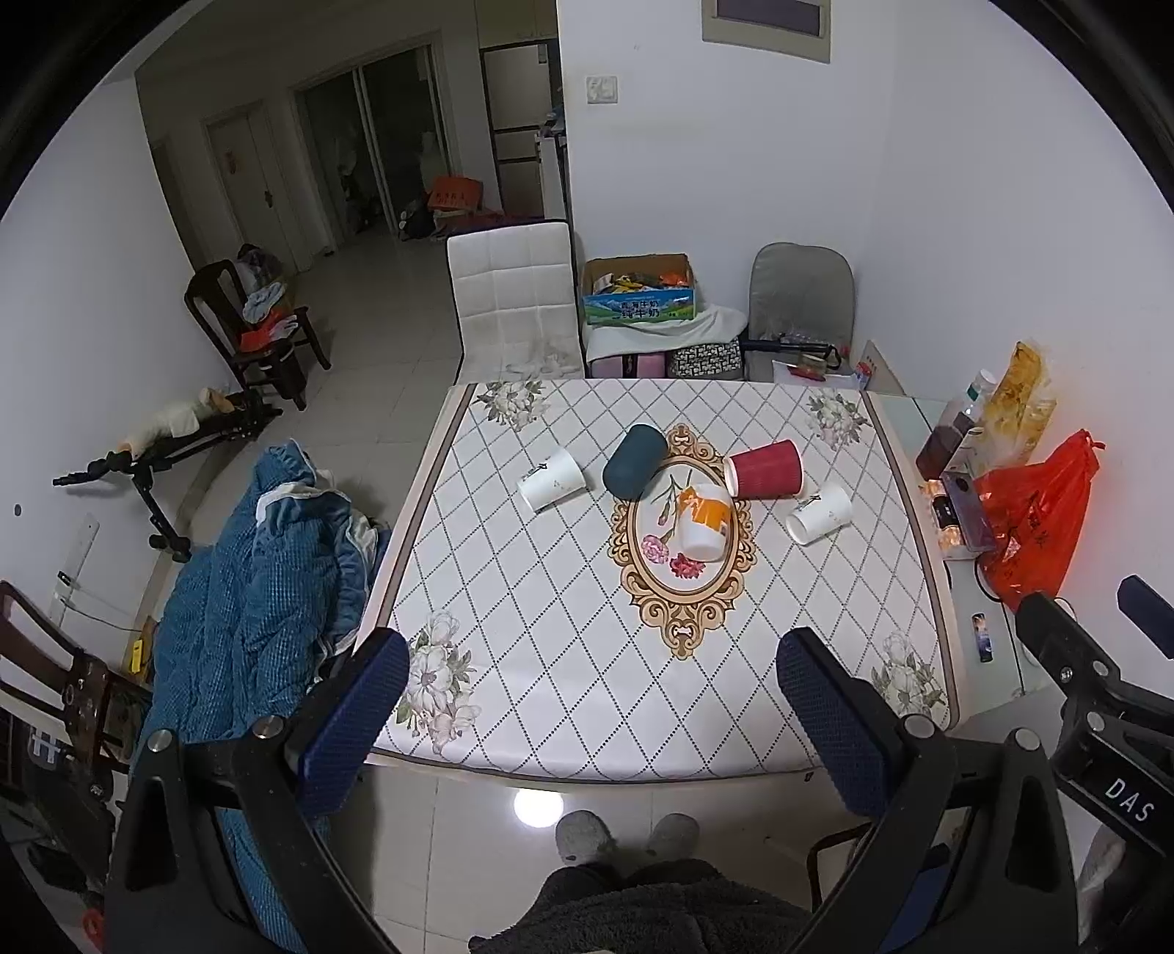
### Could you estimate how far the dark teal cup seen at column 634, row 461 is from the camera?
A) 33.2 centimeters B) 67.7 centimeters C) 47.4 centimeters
B

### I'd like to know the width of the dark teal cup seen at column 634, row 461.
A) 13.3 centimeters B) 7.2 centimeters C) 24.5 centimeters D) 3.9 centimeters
B

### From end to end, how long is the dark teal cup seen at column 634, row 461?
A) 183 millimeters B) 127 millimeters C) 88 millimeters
B

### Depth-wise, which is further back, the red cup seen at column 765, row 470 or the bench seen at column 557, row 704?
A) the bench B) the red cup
B

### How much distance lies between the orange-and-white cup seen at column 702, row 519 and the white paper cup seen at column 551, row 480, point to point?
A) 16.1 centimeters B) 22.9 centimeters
B

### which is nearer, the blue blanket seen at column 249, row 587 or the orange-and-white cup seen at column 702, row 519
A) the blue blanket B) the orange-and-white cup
B

